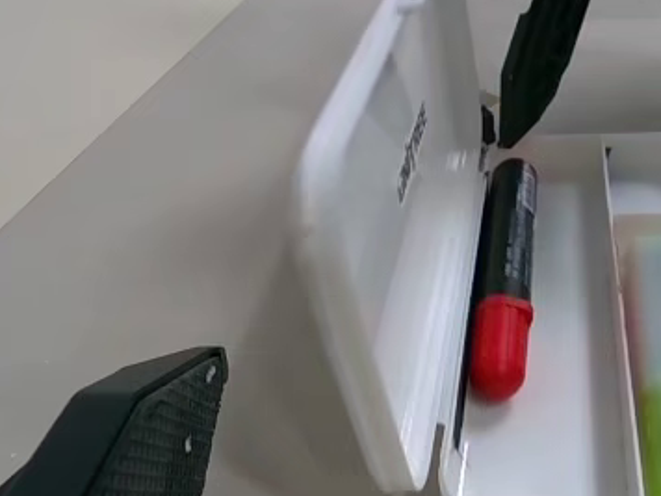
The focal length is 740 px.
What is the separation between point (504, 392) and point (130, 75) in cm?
33.6

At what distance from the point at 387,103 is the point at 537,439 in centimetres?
9.5

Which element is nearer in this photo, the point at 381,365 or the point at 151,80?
the point at 381,365

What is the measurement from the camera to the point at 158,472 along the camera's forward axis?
7.9 cm

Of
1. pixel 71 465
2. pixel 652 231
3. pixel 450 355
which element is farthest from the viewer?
pixel 652 231

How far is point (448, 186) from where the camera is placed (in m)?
0.232

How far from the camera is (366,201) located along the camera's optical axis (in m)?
0.149

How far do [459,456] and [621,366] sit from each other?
56mm

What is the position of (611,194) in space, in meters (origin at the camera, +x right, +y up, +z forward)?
(0.108, 0.021, 0.274)

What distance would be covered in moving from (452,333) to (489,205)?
70 millimetres

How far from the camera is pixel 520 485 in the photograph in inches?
6.93

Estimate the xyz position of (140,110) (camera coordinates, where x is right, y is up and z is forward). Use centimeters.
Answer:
(-9.9, 7.2, 41.3)

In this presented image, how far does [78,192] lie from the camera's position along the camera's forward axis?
1.143ft

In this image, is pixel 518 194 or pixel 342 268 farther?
pixel 518 194

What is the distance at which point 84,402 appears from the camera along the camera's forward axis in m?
0.079

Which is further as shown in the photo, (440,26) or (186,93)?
(186,93)

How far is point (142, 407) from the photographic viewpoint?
7.7 centimetres

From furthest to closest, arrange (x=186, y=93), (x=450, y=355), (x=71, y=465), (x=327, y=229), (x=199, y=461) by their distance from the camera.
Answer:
(x=186, y=93)
(x=450, y=355)
(x=327, y=229)
(x=199, y=461)
(x=71, y=465)

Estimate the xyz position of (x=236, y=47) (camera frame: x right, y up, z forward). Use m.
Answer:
(-0.056, 0.122, 0.474)

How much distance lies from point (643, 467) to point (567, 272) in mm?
86

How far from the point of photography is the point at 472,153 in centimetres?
26.8

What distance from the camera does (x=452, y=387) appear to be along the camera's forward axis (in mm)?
193

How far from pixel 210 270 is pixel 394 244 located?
12.4 centimetres
